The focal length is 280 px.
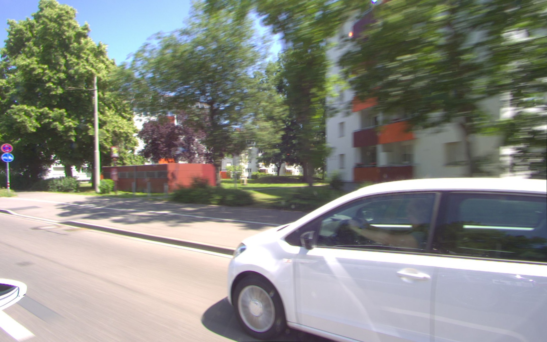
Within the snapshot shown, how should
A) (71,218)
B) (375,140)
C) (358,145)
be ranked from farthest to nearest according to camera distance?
(358,145)
(375,140)
(71,218)

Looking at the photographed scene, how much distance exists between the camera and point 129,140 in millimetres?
34532

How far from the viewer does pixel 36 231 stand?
786 centimetres

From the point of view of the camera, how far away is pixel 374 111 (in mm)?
9153

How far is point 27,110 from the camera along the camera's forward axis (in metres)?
22.6

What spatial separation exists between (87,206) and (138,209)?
348cm

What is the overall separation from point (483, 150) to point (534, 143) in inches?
199

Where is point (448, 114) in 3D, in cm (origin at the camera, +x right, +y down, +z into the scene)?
(508, -173, 811)

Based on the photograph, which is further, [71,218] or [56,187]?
[56,187]

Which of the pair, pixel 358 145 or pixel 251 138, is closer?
pixel 251 138

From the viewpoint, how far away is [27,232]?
7.71m

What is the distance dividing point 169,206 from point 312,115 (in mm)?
7227

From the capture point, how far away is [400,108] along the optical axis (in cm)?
945

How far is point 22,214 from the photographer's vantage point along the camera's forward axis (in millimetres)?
11448

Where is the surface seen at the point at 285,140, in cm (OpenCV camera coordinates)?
(201, -594, 4785)

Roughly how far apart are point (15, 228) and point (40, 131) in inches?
886

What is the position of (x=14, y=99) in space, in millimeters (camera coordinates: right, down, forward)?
(-24093, -6903, 25995)

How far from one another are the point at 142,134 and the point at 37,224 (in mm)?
32095

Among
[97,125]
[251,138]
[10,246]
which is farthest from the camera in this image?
[97,125]

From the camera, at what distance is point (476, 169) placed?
7.97 m

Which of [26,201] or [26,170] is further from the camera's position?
[26,170]

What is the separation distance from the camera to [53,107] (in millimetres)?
24927

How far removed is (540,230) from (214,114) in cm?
1565
